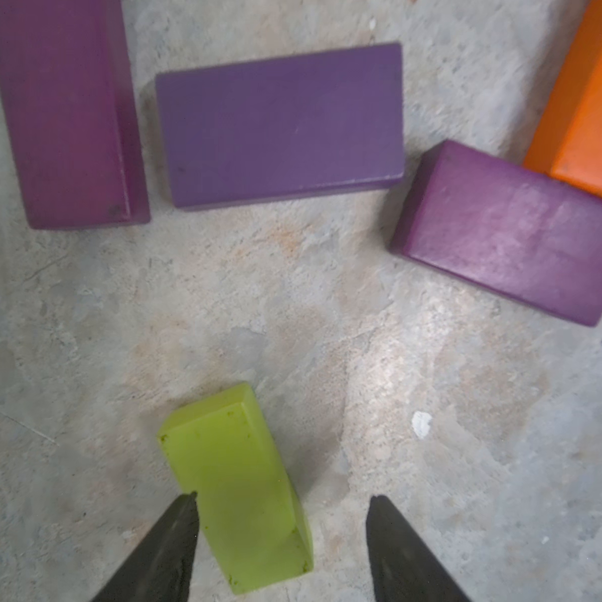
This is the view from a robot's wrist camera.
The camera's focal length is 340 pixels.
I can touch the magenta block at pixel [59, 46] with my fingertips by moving 2 inches left, 4 inches up and 1 inch forward.
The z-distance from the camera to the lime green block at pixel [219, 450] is 4 inches.
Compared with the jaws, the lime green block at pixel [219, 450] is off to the left.
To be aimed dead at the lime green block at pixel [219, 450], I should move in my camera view up.
